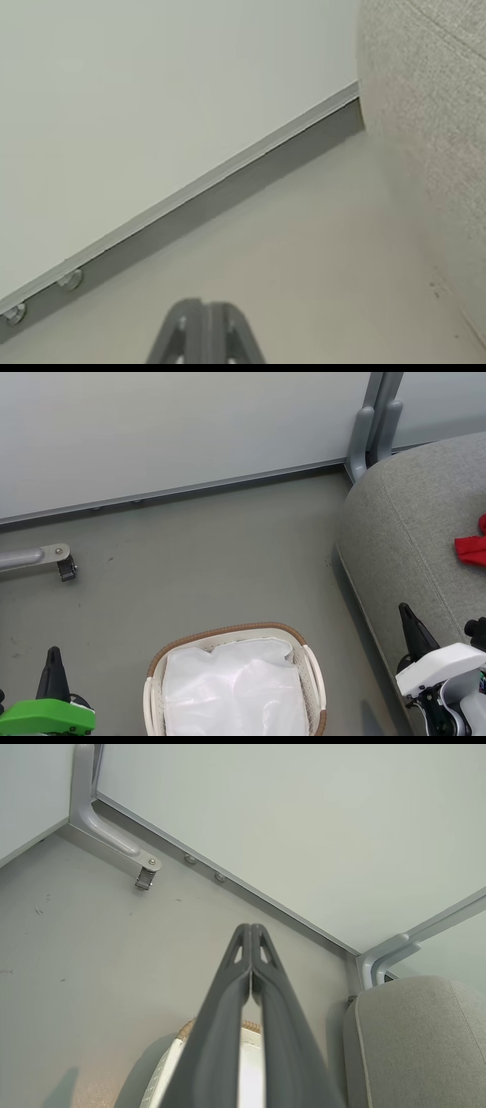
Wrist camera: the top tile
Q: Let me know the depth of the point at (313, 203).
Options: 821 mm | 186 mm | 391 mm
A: 821 mm
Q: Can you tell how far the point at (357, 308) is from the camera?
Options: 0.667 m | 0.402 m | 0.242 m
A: 0.667 m
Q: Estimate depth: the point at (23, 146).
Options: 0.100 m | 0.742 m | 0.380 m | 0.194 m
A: 0.742 m
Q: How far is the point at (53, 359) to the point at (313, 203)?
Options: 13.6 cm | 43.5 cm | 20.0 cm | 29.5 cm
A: 43.5 cm
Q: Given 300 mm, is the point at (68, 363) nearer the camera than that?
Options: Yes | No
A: No
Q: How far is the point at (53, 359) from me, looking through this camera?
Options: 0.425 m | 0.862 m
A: 0.862 m
